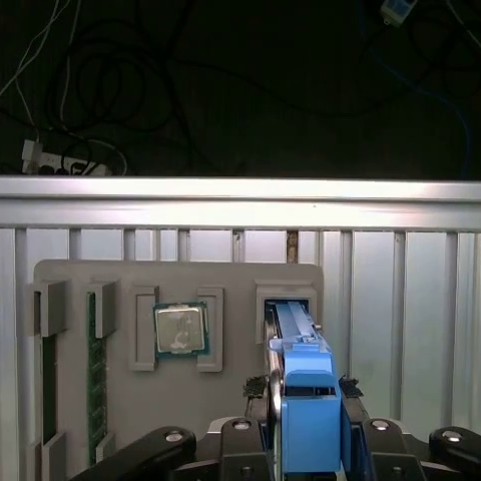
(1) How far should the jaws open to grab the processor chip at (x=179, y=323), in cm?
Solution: 3.5 centimetres
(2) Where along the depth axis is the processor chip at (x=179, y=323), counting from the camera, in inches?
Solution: 10.7 inches
